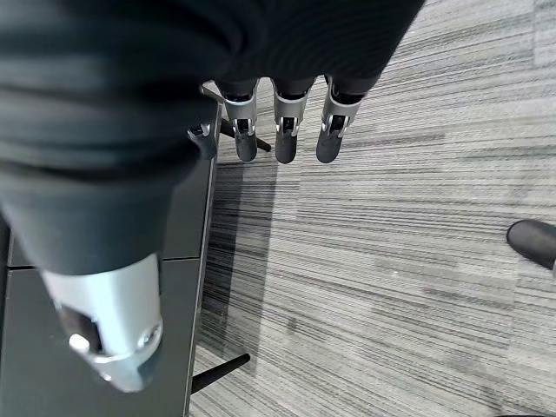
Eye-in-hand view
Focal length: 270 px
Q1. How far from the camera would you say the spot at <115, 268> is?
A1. 2.6 inches.

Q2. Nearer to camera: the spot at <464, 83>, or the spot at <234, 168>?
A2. The spot at <464, 83>.

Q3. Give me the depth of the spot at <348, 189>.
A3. 26.0 inches.

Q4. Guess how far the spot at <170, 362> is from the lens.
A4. 22.5 inches.

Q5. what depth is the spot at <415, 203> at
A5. 22.4 inches.

